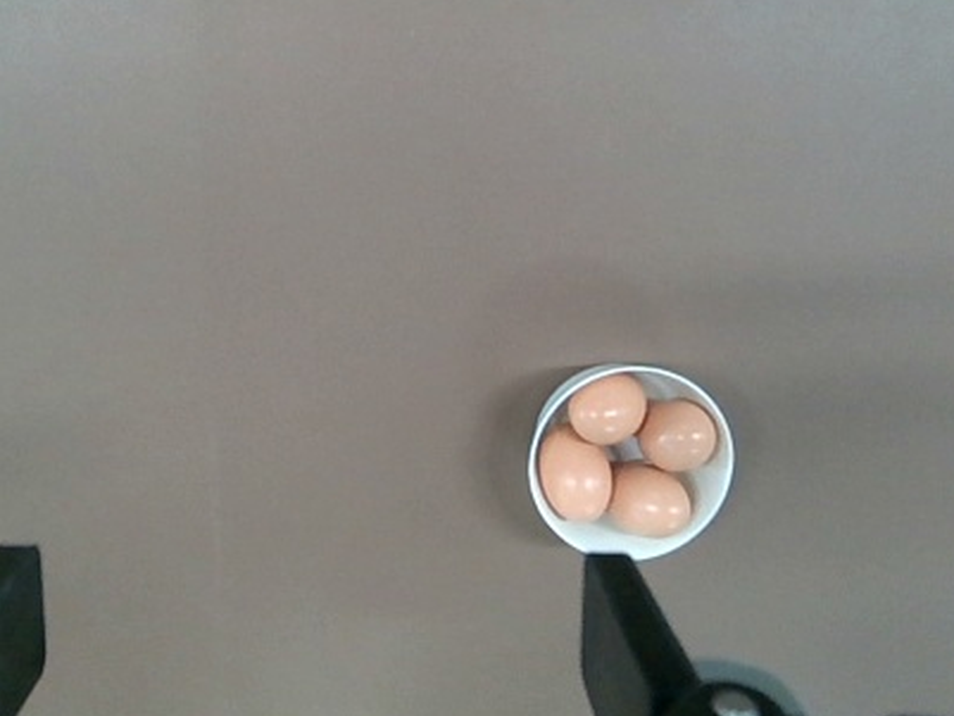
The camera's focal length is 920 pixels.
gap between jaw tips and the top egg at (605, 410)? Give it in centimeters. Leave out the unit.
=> 38.3
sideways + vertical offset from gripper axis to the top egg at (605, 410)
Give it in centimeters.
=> 14.0 to the right / 7.9 down
